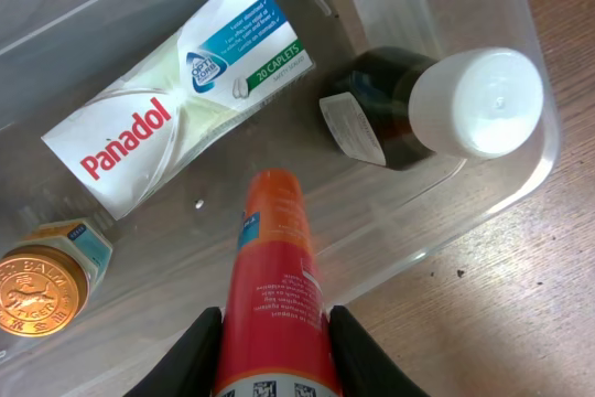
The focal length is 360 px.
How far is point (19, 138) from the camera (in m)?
0.187
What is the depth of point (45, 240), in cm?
16.0
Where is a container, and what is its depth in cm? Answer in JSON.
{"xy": [12, 81], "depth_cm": 18.2}
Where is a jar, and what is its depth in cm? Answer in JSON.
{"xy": [40, 285], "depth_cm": 14.9}
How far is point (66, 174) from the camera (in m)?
0.193
